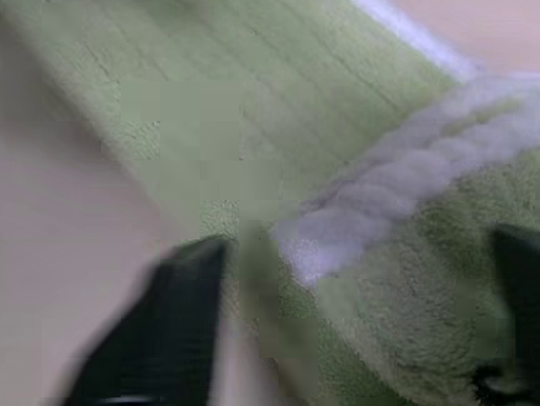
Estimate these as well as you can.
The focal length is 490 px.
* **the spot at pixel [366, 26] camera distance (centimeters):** 16
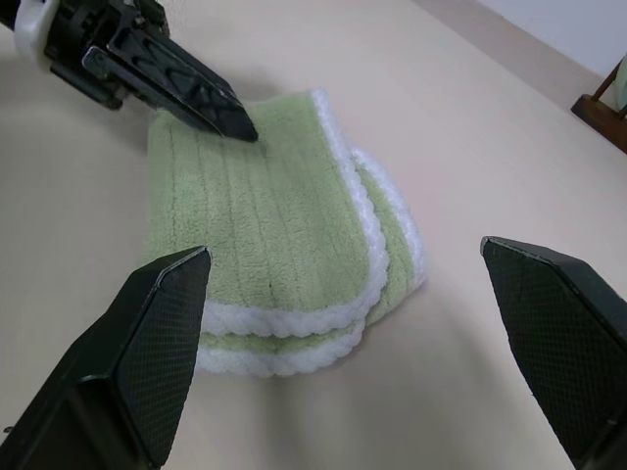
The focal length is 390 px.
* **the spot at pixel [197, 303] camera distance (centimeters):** 9
